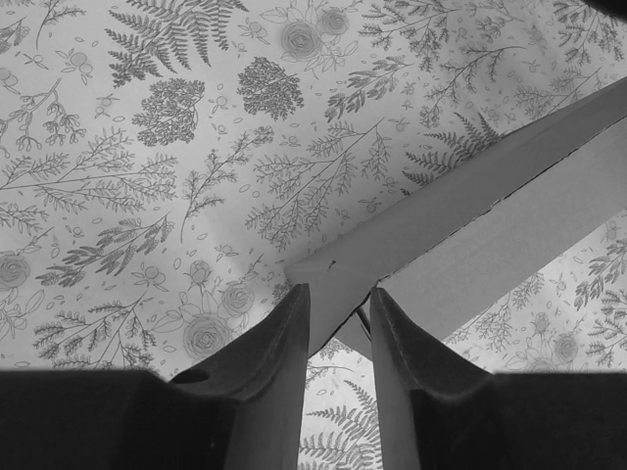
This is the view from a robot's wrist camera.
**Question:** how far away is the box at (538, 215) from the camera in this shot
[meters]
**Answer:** 0.215

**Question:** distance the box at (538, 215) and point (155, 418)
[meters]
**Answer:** 0.224

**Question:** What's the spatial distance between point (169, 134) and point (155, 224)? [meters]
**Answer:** 0.081

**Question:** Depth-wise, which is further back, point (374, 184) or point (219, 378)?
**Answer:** point (374, 184)

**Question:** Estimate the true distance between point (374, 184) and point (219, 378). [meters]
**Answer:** 0.347

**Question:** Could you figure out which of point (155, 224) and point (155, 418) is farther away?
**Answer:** point (155, 224)

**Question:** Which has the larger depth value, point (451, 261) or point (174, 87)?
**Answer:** point (174, 87)

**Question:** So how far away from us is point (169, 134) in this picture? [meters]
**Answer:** 0.380

